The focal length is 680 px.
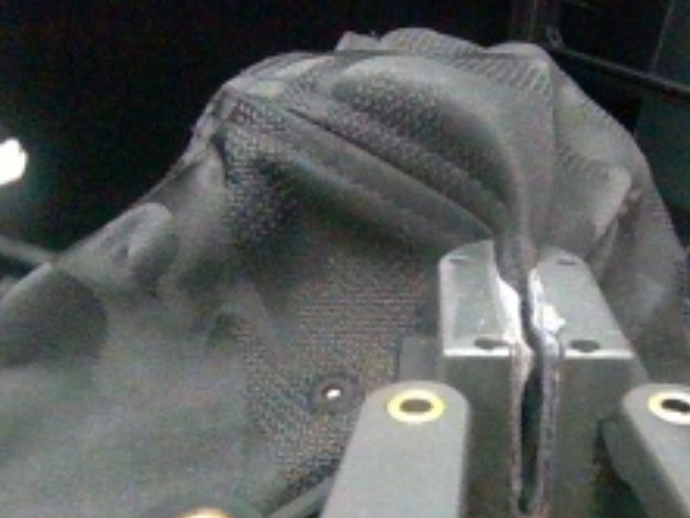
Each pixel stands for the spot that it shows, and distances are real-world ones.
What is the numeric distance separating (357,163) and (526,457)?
0.218 feet

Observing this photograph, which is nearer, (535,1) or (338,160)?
(338,160)

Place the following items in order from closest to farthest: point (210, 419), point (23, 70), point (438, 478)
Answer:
1. point (438, 478)
2. point (210, 419)
3. point (23, 70)

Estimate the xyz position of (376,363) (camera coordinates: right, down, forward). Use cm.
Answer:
(0.6, 1.8, 11.9)

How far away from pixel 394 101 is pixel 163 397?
0.229ft

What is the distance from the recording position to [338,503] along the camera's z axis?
61mm

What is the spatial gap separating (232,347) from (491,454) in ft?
0.205

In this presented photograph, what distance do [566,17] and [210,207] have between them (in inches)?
62.70

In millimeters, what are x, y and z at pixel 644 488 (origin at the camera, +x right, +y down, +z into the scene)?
(30, 23, 65)

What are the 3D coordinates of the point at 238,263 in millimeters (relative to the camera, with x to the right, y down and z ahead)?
(-20, 1, 138)

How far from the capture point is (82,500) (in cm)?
11.1

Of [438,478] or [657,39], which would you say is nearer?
[438,478]

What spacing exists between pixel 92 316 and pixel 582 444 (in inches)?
3.85

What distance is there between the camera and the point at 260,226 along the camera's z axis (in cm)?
13.6

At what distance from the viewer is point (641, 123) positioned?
1527 millimetres

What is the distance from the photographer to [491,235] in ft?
0.430

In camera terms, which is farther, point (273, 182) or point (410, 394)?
point (273, 182)

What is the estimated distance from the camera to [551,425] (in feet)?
0.266

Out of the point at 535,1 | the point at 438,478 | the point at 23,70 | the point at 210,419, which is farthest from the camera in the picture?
the point at 535,1

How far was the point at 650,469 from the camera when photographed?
6.3 centimetres

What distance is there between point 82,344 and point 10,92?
3.606ft

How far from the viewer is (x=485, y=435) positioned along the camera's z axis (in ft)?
0.271

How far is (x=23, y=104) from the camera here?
1.119 meters
